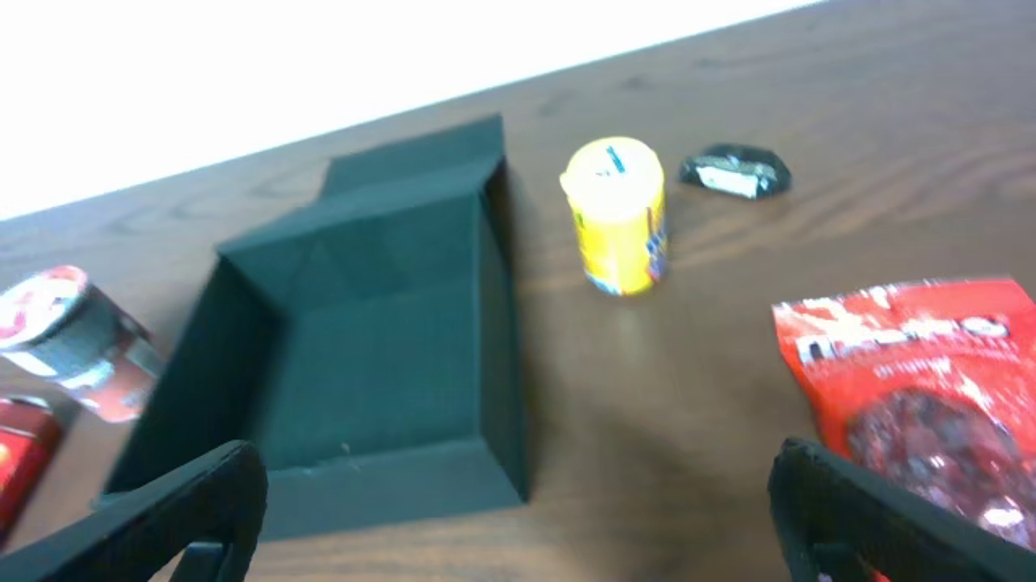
Please work out how wide the can located at (612, 178) is. Answer in cm. ~5.4 centimeters.
Longest visible extent of the can located at (612, 178)? Answer in cm. ~10.0 centimeters.
Let me know the depth of the red snack bag located at (912, 358). Answer in cm. ~24.9 centimeters.
i need the depth for the can located at (612, 178)
Answer in cm. ~29.8 centimeters.
